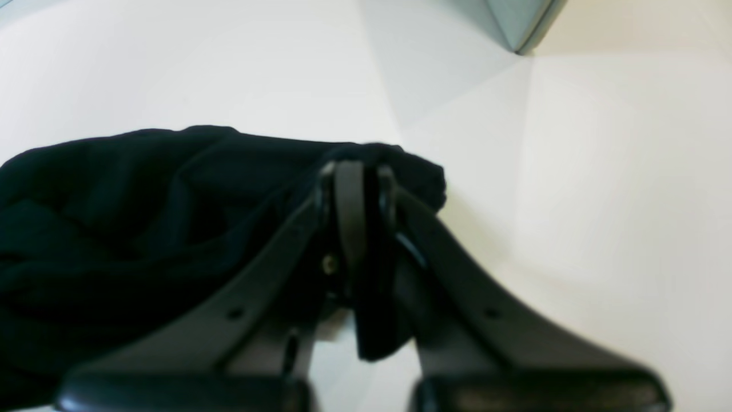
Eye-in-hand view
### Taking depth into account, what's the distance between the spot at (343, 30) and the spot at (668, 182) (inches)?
15.1 in

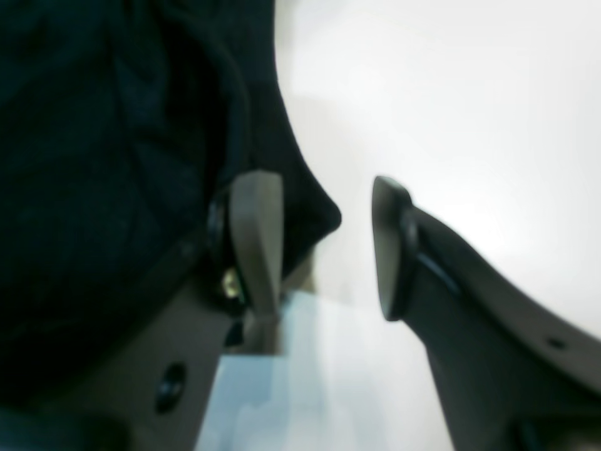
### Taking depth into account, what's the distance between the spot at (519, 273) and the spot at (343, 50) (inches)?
6.0 in

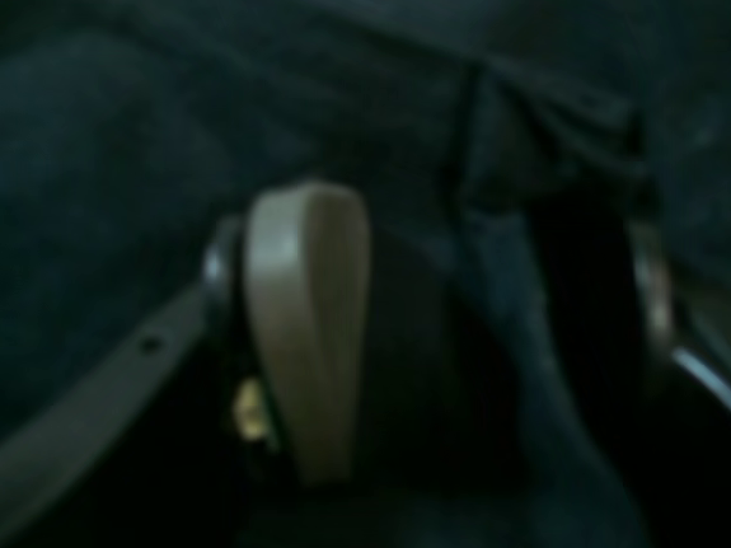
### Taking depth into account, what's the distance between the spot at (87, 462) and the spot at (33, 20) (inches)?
4.0 in

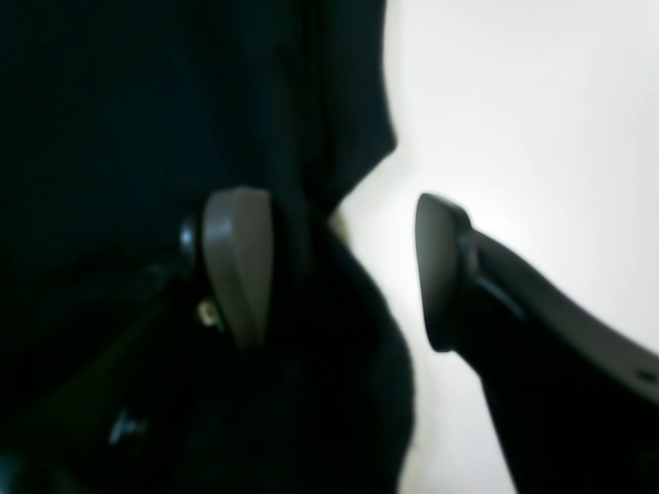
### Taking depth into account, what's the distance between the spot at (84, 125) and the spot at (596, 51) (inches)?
8.4 in

